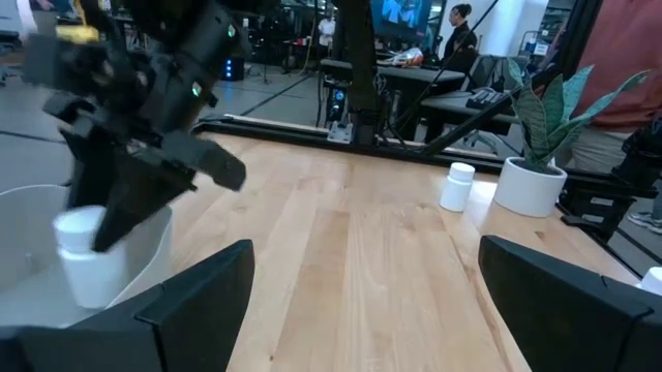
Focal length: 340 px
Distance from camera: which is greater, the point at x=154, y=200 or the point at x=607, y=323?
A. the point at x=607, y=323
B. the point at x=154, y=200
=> B
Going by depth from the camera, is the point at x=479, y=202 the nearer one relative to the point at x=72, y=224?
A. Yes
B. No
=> B
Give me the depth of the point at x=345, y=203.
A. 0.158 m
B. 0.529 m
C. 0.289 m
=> B
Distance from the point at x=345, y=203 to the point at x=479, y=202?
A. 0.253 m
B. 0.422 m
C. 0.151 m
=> A
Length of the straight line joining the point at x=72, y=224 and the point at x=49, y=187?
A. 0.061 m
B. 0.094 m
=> B
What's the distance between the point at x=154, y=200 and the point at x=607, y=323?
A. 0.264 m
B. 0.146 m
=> A
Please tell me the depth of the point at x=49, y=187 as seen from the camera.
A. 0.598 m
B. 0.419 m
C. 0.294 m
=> C
